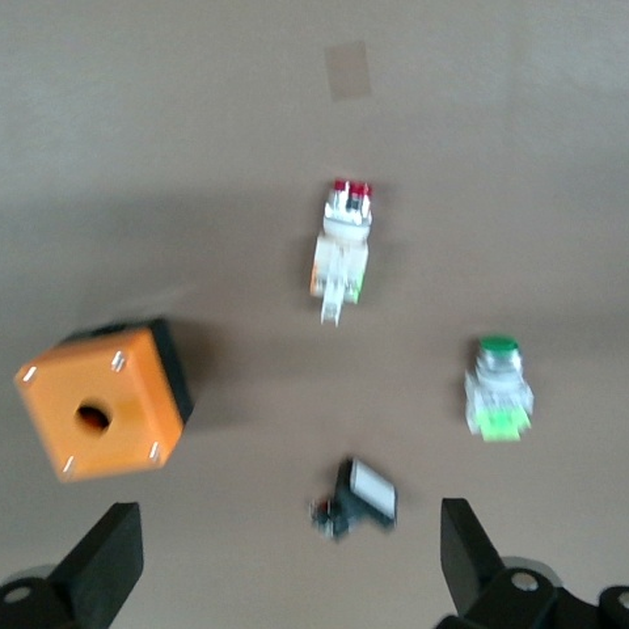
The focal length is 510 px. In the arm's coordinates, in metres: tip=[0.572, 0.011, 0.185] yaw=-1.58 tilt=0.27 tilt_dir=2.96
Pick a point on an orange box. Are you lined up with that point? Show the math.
Orange box: pixel (105, 396)
Going straight down, the gripper lands at: (323, 314)
Offset right in the image ≈ -0.127 m
Offset up in the image ≈ -0.028 m
Image right, in the arm's axes = (cos(yaw), sin(yaw)) = (cos(-1.58), sin(-1.58)) = (-0.009, -1.000)
Image up, in the arm's axes = (-sin(yaw), cos(yaw)) = (1.000, -0.009)
Move = offset right · image right + offset up · image up = -0.127 · (-0.009, -1.000) + (-0.028) · (1.000, -0.009) = (-0.027, 0.127) m
Goal = tip + move = (0.572, 0.011) + (-0.027, 0.127) = (0.545, 0.138) m
Length of the move = √((-0.027)² + 0.127²) = 0.130 m
Lined up (within 0.02 m)? 0.130 ≥ 0.02, so no
